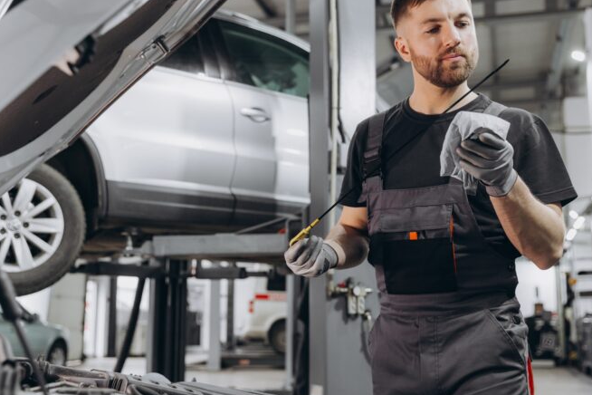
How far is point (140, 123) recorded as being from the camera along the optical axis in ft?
11.2

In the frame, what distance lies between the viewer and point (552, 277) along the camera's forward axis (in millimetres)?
17097

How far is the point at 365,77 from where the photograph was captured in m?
3.37

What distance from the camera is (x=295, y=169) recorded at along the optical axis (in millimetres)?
3920

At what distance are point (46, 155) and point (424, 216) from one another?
2.98ft

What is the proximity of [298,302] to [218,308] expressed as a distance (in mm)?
5880

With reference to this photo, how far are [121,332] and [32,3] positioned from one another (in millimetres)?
12821

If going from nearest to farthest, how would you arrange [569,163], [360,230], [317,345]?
[360,230], [317,345], [569,163]

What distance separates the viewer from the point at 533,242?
1392 millimetres

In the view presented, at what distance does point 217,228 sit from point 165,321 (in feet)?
2.99

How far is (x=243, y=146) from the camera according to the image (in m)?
3.72

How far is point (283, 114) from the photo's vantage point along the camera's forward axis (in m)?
3.89

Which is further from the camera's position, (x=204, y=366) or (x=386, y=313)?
(x=204, y=366)

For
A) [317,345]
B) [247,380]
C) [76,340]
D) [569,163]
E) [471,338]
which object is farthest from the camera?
[569,163]

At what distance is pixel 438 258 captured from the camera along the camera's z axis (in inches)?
58.4

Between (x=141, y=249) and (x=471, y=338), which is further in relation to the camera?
(x=141, y=249)

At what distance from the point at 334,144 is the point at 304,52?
43.9 inches

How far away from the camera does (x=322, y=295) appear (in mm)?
3106

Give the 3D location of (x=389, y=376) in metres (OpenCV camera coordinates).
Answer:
(0.20, 0.39, 1.49)

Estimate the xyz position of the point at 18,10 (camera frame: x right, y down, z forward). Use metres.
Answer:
(-0.46, -0.31, 1.17)

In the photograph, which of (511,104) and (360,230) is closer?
(360,230)

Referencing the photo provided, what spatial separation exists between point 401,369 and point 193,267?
3.18 metres

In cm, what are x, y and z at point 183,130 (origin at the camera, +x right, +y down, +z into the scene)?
(-57, -34, 353)
